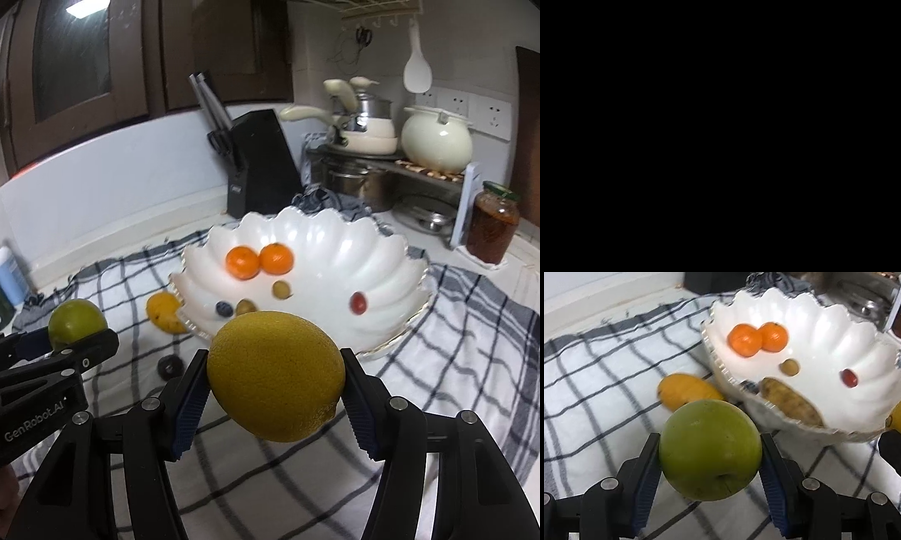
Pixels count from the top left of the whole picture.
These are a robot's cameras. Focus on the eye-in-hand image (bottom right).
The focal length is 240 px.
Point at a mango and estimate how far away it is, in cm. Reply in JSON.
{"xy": [687, 391], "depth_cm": 24.8}
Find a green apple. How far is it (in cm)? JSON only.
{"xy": [710, 449], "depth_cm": 9.1}
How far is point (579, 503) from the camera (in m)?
0.069
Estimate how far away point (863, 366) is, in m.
0.317
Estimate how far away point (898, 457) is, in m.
0.095
